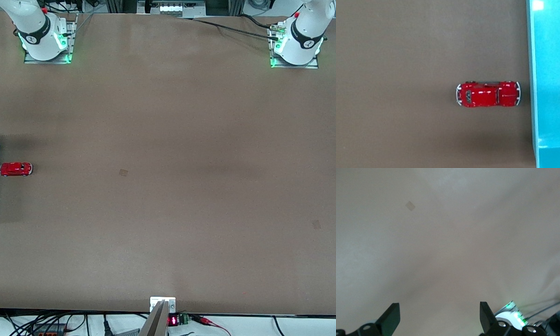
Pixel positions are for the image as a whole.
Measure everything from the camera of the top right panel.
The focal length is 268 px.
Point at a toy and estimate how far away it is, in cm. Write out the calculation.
Pixel: (489, 93)
Opposite edges: (456, 95), (520, 94)
Span in the image = √((520 − 456)² + (95 − 94)²) = 64 px
True span ≈ 11.5 cm
Distance from the camera = focal length × true span / span in the image = 268 × 11.5 / 64 = 48.2 cm
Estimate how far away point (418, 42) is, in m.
0.48
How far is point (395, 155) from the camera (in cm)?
53.8
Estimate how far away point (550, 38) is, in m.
0.47
